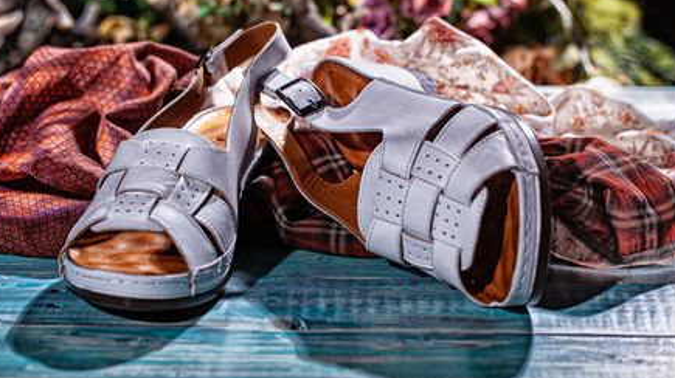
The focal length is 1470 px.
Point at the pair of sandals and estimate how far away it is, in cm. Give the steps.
Location: (390, 195)
Edge pixels: (96, 195), (543, 172)
Apparent size = √((543 − 96)² + (195 − 172)²) = 448 px
Real size ≈ 24.1 cm
Depth = focal length × real size / apparent size = 1470 × 24.1 / 448 = 79.1 cm
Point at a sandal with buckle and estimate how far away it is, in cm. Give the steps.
Location: (424, 177)
Edge pixels: (272, 75), (545, 261)
Apparent size = √((545 − 272)² + (261 − 75)²) = 330 px
Real size ≈ 17.7 cm
Depth = focal length × real size / apparent size = 1470 × 17.7 / 330 = 78.8 cm
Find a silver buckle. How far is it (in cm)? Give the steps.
Location: (309, 101)
Edge pixels: (275, 89), (326, 106)
Apparent size = √((326 − 275)² + (106 − 89)²) = 54 px
Real size ≈ 3.2 cm
Depth = focal length × real size / apparent size = 1470 × 3.2 / 54 = 87.1 cm
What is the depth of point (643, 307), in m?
0.793
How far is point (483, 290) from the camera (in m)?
0.787
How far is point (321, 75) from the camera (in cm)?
92.6
